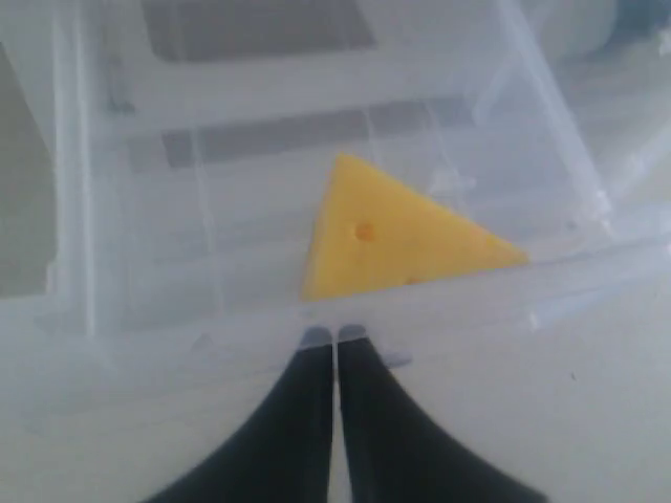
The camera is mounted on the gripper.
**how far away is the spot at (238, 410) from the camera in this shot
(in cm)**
30.1 cm.

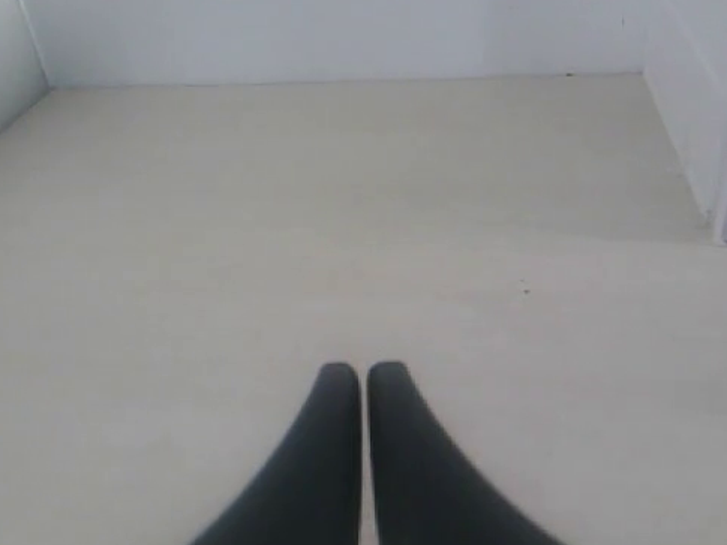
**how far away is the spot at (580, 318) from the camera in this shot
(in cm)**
40.8 cm.

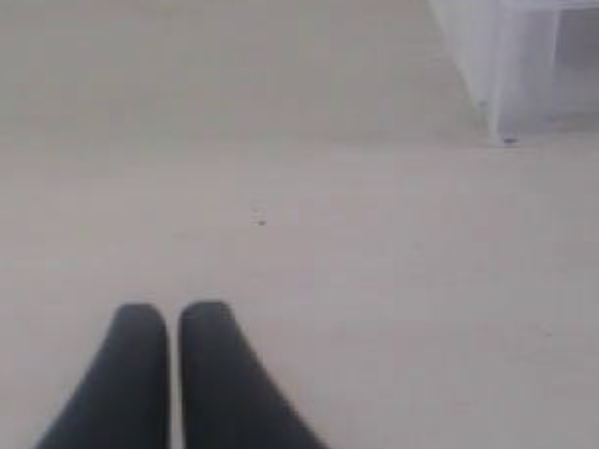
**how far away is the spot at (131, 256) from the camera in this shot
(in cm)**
42.0 cm.

